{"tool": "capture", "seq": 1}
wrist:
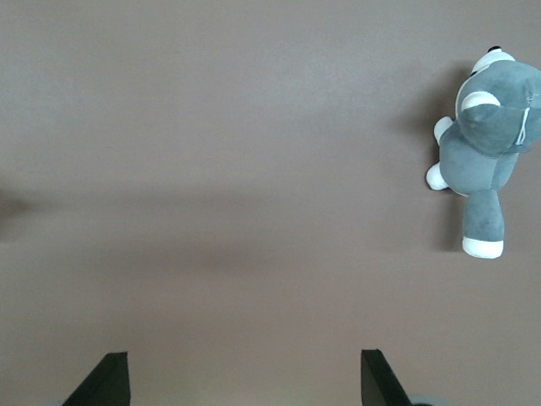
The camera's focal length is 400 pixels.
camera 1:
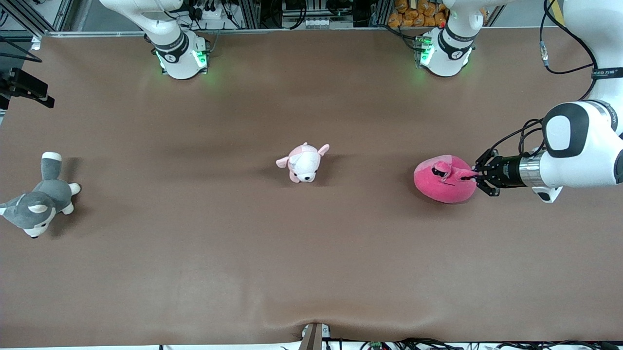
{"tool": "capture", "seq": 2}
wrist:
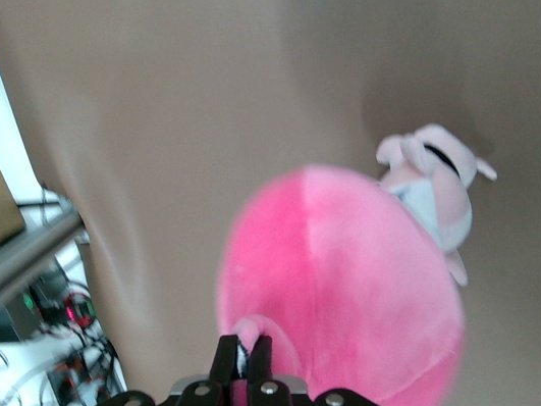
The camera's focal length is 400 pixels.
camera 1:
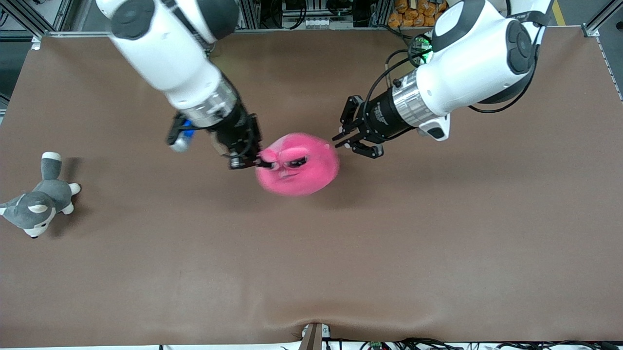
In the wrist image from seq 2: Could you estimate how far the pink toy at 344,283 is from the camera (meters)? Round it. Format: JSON {"estimate_m": 0.18}
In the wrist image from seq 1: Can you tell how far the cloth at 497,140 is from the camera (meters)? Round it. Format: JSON {"estimate_m": 0.49}
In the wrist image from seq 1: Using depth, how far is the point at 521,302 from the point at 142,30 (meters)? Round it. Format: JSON {"estimate_m": 0.76}
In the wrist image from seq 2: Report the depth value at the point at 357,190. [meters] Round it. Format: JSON {"estimate_m": 0.20}
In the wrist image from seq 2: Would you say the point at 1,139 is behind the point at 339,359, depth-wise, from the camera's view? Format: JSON {"estimate": true}
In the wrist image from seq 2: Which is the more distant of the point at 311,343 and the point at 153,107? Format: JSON {"estimate": "point at 153,107"}
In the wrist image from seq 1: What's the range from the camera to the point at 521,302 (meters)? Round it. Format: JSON {"estimate_m": 0.66}
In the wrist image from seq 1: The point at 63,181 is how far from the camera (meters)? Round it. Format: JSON {"estimate_m": 0.63}
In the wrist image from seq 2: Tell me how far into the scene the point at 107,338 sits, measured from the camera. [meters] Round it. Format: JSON {"estimate_m": 0.73}
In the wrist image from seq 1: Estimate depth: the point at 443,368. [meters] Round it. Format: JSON {"estimate_m": 0.69}
